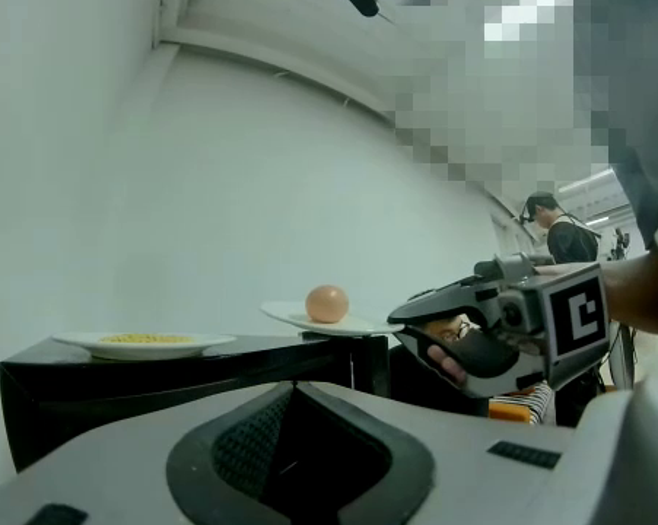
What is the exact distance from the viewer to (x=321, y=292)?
0.711 feet

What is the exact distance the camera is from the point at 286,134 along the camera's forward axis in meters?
1.201

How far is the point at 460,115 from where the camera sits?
1.836 meters

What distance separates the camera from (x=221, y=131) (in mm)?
979

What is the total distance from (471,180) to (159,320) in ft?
11.019

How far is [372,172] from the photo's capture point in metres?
1.532

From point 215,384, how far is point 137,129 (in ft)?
4.053

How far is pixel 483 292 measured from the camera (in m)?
0.190

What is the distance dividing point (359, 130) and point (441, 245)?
1140 millimetres

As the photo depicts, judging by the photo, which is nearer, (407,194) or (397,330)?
(397,330)

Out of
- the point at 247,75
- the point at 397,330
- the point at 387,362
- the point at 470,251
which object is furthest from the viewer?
the point at 470,251

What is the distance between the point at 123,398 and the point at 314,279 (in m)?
1.021

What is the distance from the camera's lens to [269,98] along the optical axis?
3.924ft

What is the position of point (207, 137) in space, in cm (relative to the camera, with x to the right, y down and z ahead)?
(-59.0, -64.7, 93.4)

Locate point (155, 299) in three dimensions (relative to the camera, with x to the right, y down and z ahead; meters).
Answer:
(-0.665, 0.140, 0.684)

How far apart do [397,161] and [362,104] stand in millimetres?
540

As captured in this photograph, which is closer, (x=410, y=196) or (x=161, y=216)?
(x=161, y=216)

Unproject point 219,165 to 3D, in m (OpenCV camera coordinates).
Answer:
(-0.517, -0.483, 0.944)

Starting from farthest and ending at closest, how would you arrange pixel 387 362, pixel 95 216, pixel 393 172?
pixel 393 172
pixel 95 216
pixel 387 362

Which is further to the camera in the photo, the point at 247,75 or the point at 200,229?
the point at 247,75

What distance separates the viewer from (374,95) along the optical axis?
5.106 feet

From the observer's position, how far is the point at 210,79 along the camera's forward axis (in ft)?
3.297

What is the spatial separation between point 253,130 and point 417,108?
1420mm
